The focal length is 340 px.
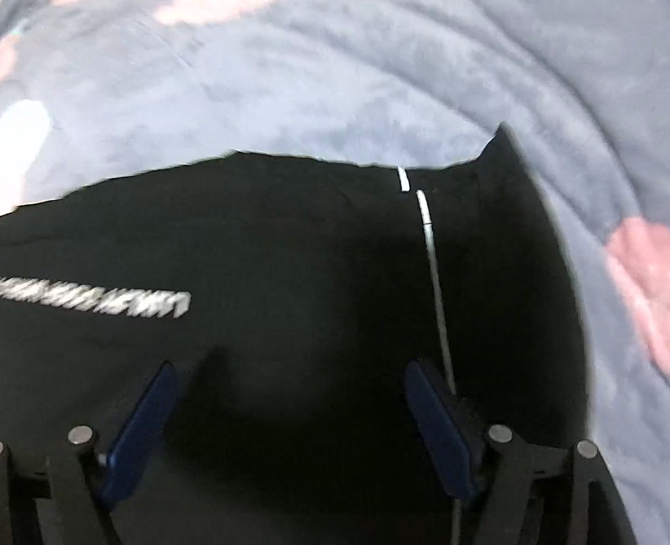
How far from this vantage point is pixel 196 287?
15.4cm

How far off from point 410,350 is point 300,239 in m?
0.074

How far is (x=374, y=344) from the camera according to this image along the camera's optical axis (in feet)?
0.478

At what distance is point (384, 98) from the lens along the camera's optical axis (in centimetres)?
21.6

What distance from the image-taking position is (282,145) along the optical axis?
0.216 metres

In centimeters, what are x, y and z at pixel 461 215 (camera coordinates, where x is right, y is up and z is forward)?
(6.6, 2.9, 16.7)

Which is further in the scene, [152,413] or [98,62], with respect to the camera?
[98,62]

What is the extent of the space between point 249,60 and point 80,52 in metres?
0.291

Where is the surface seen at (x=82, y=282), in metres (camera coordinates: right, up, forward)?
(-0.141, -0.005, 0.153)

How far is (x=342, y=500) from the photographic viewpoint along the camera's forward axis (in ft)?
0.380

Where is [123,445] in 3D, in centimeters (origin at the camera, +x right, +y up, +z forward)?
(-5.2, -4.4, 6.5)

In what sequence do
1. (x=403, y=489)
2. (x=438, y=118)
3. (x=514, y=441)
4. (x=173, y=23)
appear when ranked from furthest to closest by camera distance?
(x=173, y=23) > (x=438, y=118) > (x=403, y=489) > (x=514, y=441)

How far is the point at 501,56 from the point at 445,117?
0.087 metres

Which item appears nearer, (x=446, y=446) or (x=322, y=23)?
(x=446, y=446)

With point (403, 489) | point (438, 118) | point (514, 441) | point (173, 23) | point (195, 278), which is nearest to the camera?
point (514, 441)

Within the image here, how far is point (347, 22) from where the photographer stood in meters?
0.233

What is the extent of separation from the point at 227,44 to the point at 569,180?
30.2cm

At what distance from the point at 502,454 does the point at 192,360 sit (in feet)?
0.421

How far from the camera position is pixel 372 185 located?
0.584 feet

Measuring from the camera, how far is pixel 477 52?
21.0 centimetres

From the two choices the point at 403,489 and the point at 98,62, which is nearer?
the point at 403,489

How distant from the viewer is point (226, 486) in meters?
0.116

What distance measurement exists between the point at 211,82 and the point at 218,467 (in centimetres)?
27.9
